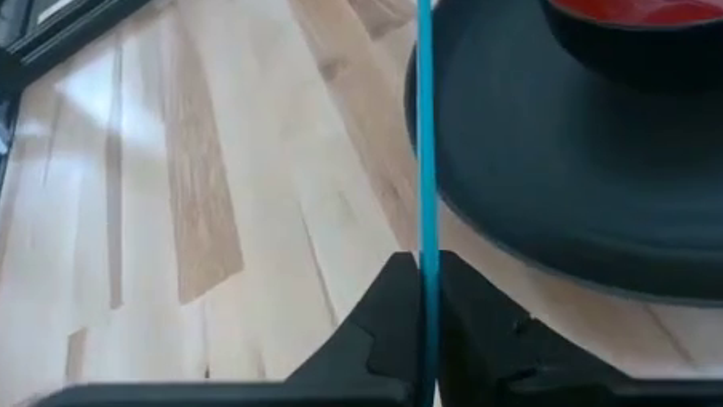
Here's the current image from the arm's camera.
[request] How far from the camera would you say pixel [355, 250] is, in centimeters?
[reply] about 26.9 cm
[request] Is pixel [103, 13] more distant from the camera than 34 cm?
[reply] yes
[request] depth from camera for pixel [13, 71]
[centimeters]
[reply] about 57.4 cm
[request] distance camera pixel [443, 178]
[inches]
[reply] about 9.4 in
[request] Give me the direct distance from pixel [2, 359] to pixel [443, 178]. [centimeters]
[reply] about 31.8 cm
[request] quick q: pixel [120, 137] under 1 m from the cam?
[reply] yes
